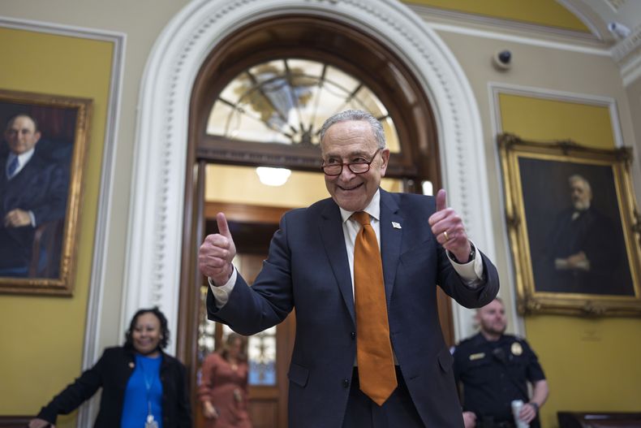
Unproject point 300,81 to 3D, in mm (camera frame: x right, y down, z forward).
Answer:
(-178, -1182, 5711)

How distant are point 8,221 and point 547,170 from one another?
13.8ft

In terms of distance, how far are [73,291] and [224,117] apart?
1.94 metres

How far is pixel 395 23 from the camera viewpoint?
554 centimetres

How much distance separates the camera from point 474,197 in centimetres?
512

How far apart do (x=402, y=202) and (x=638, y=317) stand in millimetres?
4157

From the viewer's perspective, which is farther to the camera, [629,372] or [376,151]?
[629,372]

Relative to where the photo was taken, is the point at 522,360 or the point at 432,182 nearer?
the point at 522,360

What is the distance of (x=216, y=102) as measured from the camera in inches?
212

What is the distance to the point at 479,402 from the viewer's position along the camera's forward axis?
13.5 ft

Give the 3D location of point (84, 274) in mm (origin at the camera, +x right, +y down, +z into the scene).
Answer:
(-1571, 400, 4258)

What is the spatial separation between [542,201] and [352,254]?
3866 mm

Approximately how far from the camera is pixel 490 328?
4.31 metres

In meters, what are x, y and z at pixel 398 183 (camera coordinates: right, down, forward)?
(0.71, -0.27, 5.81)

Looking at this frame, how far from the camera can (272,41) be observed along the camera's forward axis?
557cm

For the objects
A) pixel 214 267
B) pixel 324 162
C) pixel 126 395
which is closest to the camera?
pixel 214 267

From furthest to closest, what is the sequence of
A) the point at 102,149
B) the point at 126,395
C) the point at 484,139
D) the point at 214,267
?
1. the point at 484,139
2. the point at 102,149
3. the point at 126,395
4. the point at 214,267

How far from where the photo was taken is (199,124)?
518cm

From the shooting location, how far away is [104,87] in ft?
15.5

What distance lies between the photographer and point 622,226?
5.50m

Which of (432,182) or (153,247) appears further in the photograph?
(432,182)

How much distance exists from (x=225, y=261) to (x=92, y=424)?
2813 millimetres

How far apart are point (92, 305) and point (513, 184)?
3.38 metres
